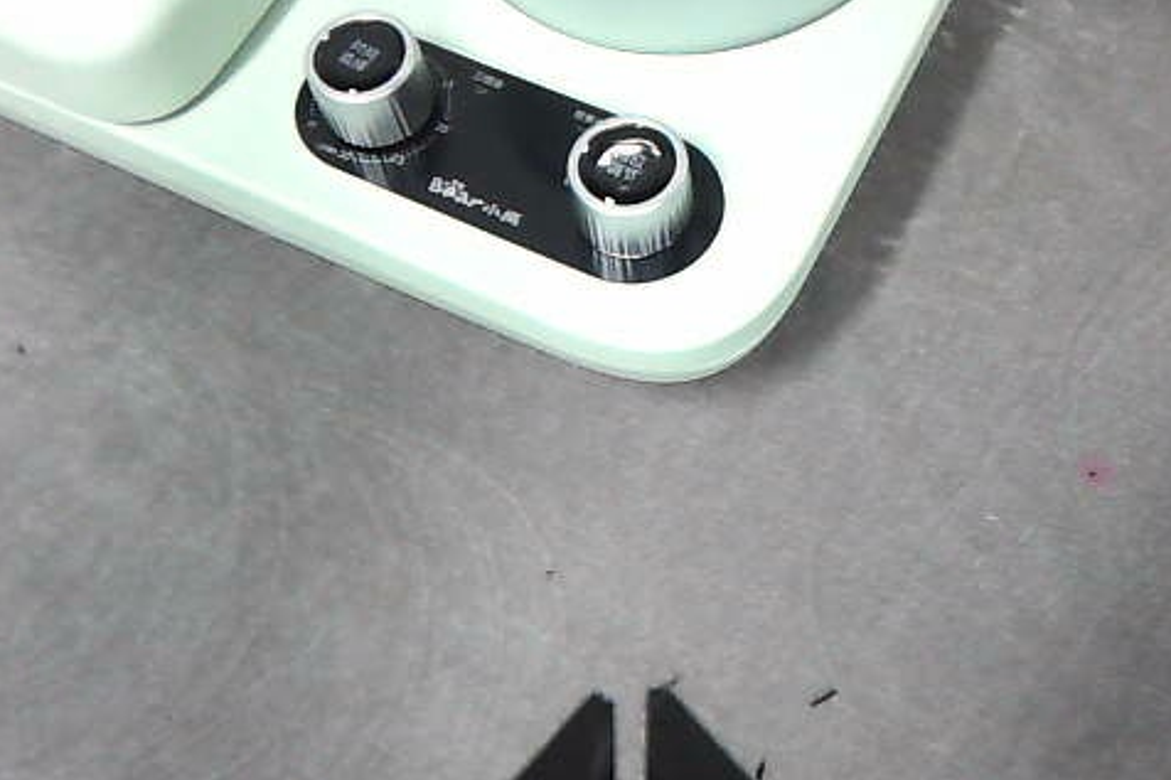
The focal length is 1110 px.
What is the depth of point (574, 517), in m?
0.339
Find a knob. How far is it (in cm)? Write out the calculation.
Pixel: (367, 72)
Endpoints: (339, 21), (402, 138)
Size in pixels = √((402 - 339)² + (138 - 21)²) = 133 px
Physical size ≈ 3.7 cm
Depth = focal length · physical size / size in pixels = 1110 · 3.7 / 133 = 30.9 cm
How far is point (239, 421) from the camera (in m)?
0.359
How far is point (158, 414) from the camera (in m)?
0.362
